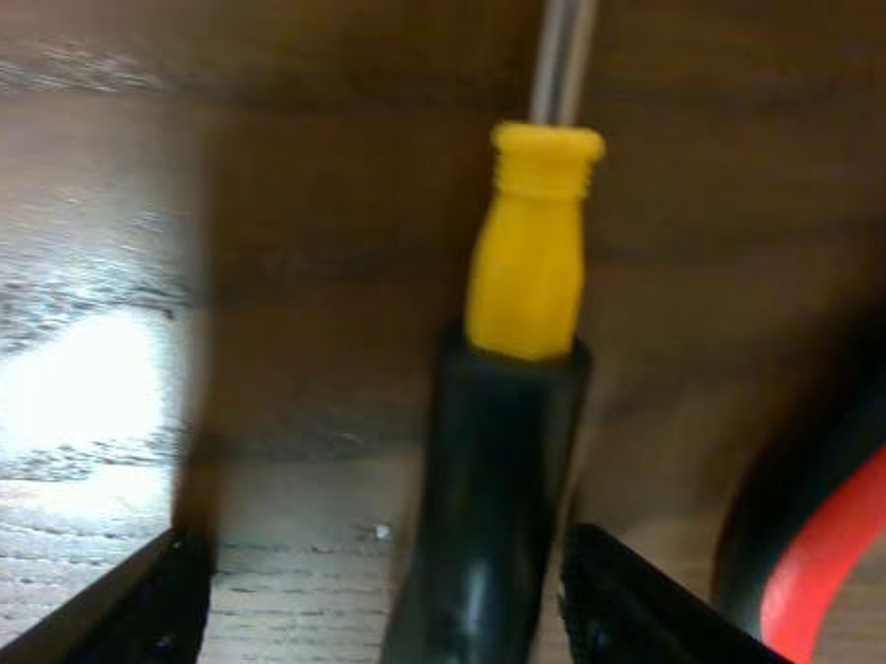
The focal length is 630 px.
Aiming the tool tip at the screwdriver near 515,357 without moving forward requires 16mm right and 41mm up.
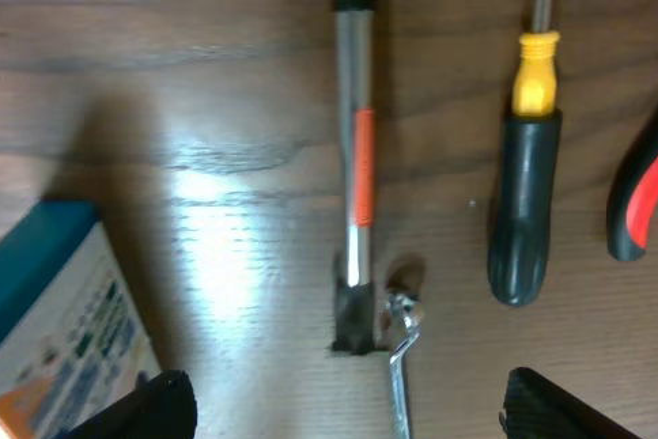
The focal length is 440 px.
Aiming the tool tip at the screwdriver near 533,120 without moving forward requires 59mm right and 49mm up.
